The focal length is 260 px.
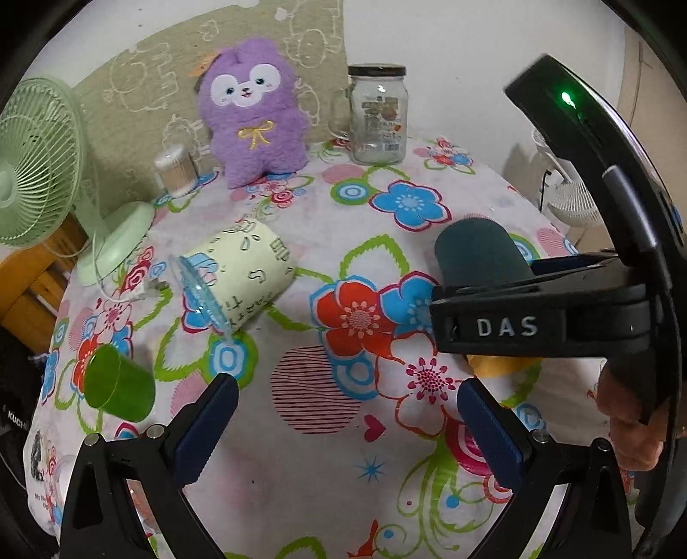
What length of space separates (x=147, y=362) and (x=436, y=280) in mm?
257

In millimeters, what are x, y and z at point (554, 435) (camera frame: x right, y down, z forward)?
(146, 95, 123)

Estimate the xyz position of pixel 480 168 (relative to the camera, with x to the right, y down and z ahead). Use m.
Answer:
(0.201, -0.197, 0.323)

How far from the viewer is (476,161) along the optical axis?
33.8 centimetres

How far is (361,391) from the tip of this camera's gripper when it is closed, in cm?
3.9

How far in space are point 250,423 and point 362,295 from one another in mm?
124

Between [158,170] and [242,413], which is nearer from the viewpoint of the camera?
[242,413]

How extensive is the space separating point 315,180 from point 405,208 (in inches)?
4.86

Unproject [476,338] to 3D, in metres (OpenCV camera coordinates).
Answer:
(0.050, 0.015, 0.091)

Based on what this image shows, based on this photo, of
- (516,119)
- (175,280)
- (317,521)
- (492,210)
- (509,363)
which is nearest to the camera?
(317,521)

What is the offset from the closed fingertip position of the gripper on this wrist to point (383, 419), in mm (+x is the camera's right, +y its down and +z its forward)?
(23, 38, 18)

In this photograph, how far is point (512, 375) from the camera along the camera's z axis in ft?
0.507

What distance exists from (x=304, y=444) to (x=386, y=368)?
72 millimetres

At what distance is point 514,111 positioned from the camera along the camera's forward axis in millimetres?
425

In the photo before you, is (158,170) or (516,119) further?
(516,119)

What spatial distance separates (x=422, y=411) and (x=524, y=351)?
0.305ft

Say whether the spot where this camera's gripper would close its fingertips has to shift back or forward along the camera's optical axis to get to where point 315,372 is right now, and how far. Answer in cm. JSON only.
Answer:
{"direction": "forward", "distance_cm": 3.9}

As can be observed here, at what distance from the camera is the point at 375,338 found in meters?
0.181

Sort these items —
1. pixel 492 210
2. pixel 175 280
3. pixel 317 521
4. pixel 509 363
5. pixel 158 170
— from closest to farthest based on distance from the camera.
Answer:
pixel 317 521 < pixel 509 363 < pixel 175 280 < pixel 492 210 < pixel 158 170

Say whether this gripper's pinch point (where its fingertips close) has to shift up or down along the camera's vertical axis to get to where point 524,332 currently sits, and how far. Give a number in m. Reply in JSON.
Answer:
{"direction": "up", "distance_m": 0.024}

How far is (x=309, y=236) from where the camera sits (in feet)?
0.808

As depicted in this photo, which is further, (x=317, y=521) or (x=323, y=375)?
(x=323, y=375)

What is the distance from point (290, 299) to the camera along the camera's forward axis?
0.205 meters

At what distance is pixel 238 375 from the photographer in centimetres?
17.0

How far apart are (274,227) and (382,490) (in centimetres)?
24.9

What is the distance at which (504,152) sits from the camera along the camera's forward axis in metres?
0.523

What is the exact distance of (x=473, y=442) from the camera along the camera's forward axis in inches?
5.24
